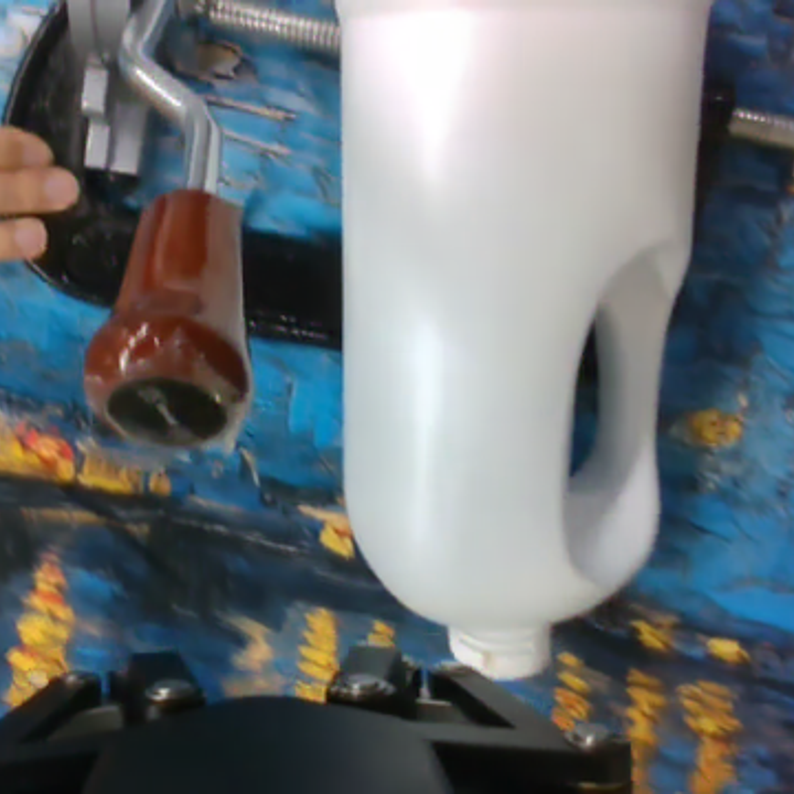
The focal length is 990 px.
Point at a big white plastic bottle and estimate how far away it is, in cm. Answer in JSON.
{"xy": [521, 100], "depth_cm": 31.0}
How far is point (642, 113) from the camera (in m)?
0.320
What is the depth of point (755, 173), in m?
0.428
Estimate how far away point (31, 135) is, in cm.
41.8
